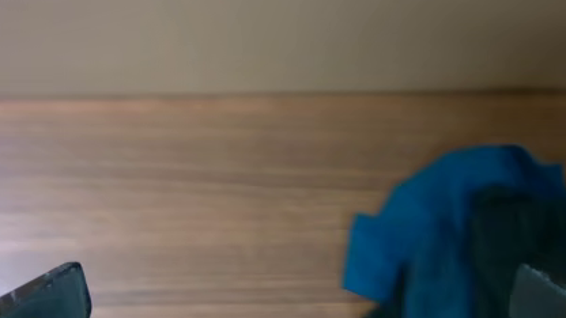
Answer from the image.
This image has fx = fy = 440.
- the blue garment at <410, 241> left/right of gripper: right
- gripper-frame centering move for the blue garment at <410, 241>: right 4 in, then down 9 in
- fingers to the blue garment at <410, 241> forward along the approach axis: 11 in
